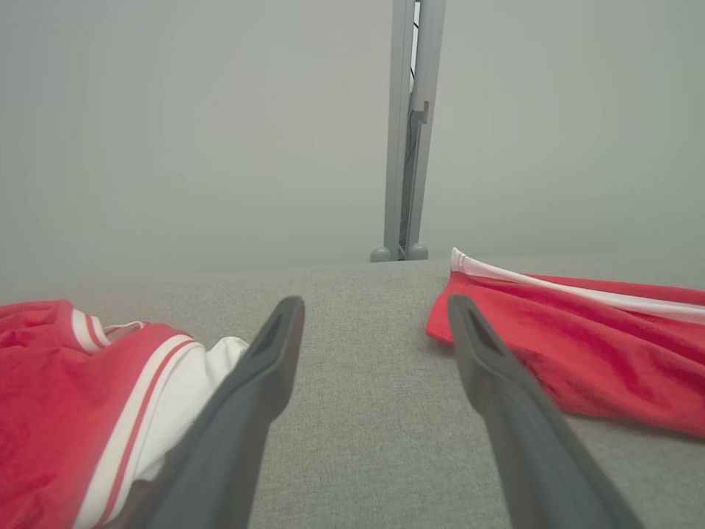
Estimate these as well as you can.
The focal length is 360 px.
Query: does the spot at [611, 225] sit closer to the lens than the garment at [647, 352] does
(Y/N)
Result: N
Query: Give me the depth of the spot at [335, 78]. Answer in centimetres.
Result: 56.1 centimetres
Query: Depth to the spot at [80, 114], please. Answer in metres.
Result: 0.573 metres
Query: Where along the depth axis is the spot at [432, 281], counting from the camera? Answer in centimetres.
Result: 37.8 centimetres
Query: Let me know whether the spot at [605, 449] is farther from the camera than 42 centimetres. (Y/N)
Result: N
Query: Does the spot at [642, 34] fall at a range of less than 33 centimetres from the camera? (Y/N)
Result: N
